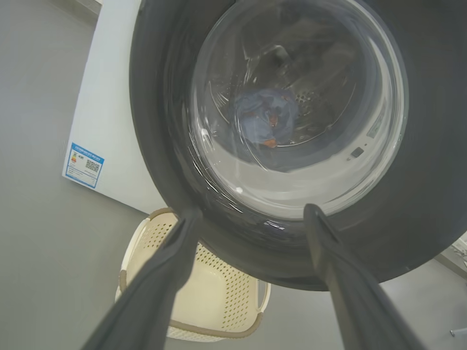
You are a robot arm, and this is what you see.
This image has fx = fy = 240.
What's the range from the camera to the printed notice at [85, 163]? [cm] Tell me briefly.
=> The printed notice at [85, 163] has a depth from the camera of 50.0 centimeters.
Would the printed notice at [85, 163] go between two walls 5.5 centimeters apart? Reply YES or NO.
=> NO
